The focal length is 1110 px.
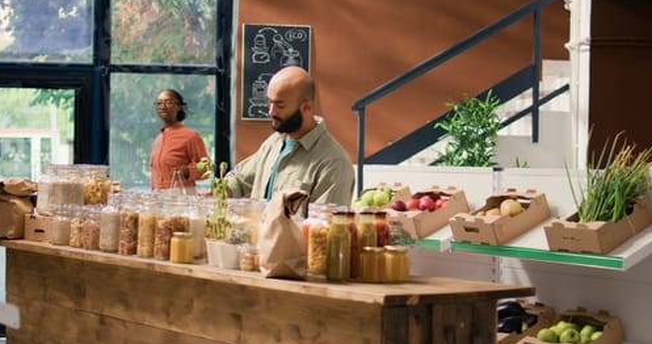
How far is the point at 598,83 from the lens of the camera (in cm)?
834

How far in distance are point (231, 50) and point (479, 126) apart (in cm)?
238

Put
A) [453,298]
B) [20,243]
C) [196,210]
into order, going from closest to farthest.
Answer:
[453,298]
[196,210]
[20,243]

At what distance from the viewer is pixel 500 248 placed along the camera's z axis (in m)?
4.49

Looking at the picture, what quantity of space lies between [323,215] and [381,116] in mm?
5511

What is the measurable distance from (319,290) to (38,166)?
6.43m

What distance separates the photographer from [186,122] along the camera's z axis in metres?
9.23

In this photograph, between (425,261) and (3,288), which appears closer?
(425,261)

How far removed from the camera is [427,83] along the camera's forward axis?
9085mm

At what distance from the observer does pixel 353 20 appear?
29.7 ft

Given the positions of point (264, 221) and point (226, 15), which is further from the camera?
point (226, 15)

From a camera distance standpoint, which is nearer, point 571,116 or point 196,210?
point 196,210

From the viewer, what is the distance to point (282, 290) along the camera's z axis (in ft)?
11.5

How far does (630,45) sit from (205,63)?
340 cm

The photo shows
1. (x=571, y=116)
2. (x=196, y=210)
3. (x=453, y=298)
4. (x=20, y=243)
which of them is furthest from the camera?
(x=571, y=116)

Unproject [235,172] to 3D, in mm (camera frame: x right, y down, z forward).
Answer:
(-414, 3, 5059)

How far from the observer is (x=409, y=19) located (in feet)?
29.9

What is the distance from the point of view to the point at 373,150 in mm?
9045

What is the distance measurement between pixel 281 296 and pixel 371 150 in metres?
5.48

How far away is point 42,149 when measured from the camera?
9260mm

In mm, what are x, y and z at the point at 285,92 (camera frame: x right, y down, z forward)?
(-164, -319, 4462)

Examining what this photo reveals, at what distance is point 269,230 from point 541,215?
5.23 feet

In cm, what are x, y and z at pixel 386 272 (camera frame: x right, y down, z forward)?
(19, 32, 350)
